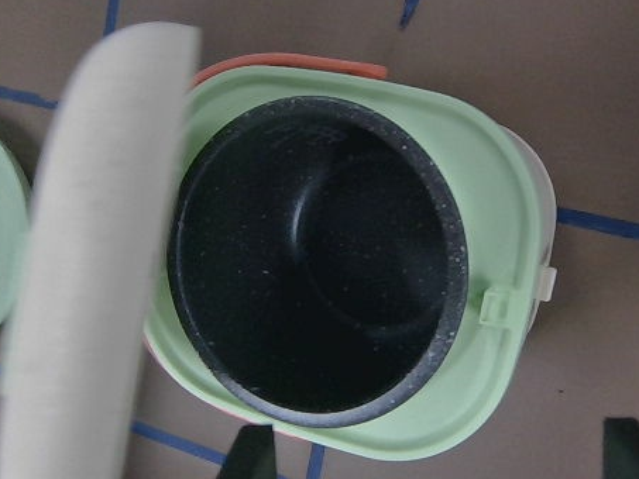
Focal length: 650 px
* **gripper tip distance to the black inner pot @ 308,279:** 0.24 m
